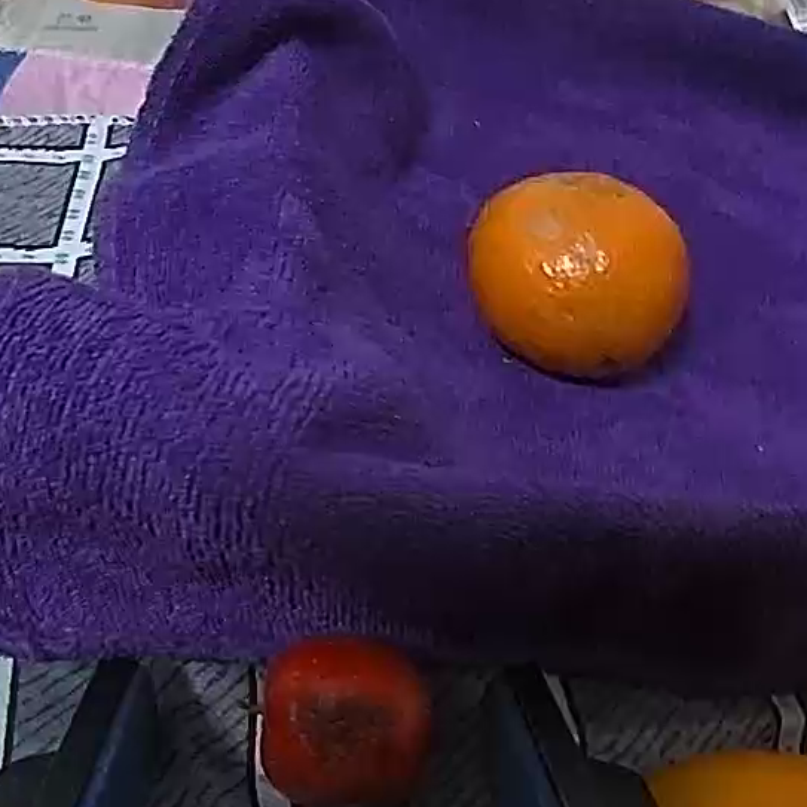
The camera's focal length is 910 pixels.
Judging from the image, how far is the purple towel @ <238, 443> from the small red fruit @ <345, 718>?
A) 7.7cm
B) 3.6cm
B)
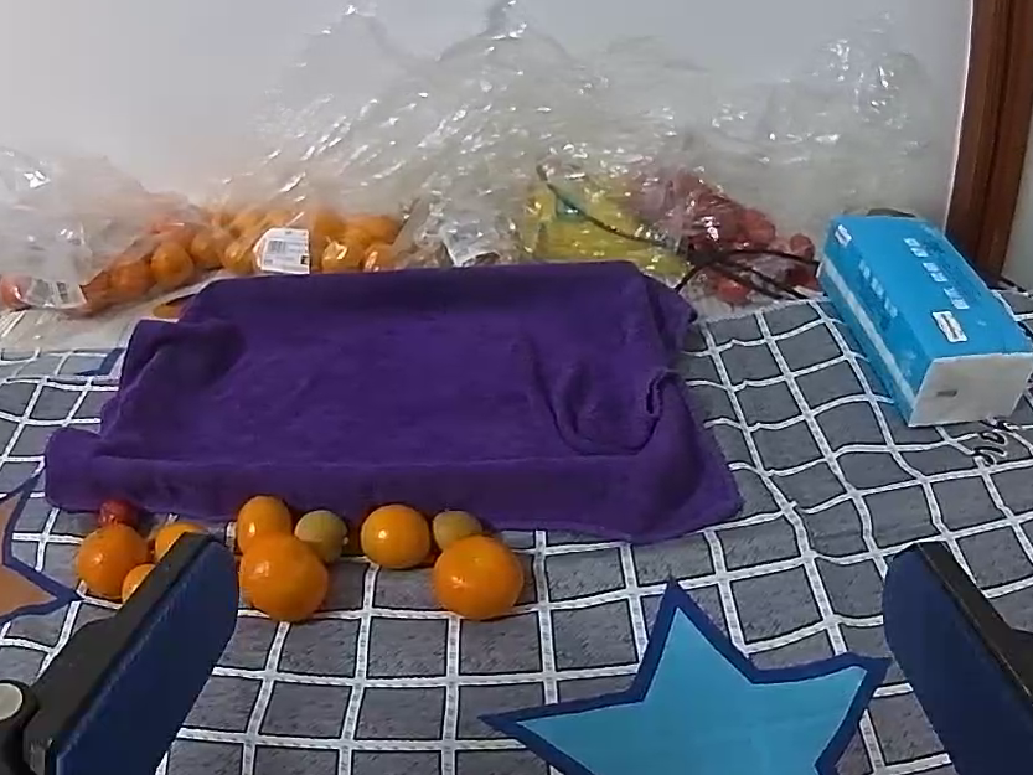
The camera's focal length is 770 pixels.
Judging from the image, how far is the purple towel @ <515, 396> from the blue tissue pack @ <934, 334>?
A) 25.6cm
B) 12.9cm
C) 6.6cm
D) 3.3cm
A)
